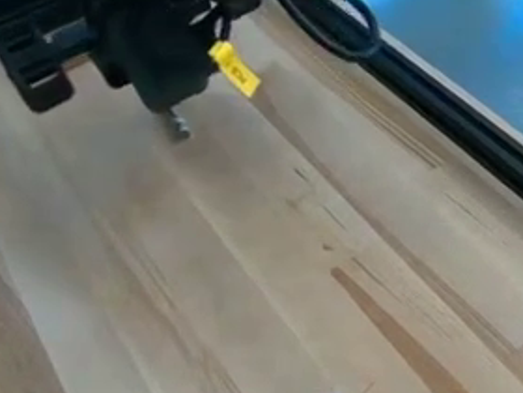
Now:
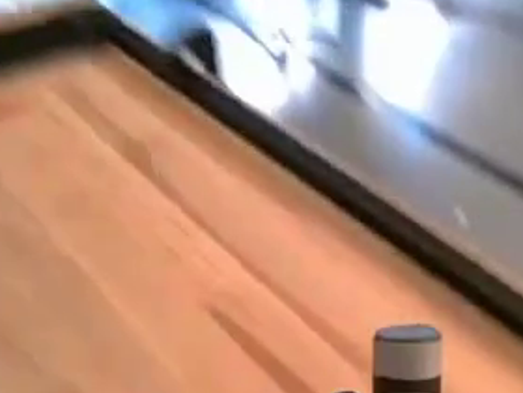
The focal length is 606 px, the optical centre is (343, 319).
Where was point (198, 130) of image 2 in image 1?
[315, 58]
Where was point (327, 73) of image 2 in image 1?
out of view
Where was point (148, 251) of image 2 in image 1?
[271, 207]
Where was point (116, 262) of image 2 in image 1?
[241, 220]
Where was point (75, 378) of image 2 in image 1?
[211, 346]
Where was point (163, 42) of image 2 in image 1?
out of view
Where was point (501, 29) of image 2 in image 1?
out of view
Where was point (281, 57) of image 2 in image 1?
out of view
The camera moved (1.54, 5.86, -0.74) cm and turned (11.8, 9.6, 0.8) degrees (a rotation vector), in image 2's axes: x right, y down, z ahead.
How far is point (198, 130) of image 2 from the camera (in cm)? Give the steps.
In image 1: (315, 58)
Lens distortion: small
Without the rotation = (315, 58) rotated by (-11.8, -9.6, -0.8) degrees = (214, 193)
Shift in y = 193 − 130 = 63 px
Pixels from centre = 193 − 319 = -126 px
Depth = (focal length × move down − pixels from centre × move ahead) ÷ shift = (606 × 5.86 − (-126) × (-0.74)) ÷ 63 = (3551.16 − 93.24) ÷ 63 = 3457.92 ÷ 63 = 54.9 cm
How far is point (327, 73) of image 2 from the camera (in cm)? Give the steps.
In image 1: out of view, so can't triangulate
Depth by eye ≈ 254.8 cm
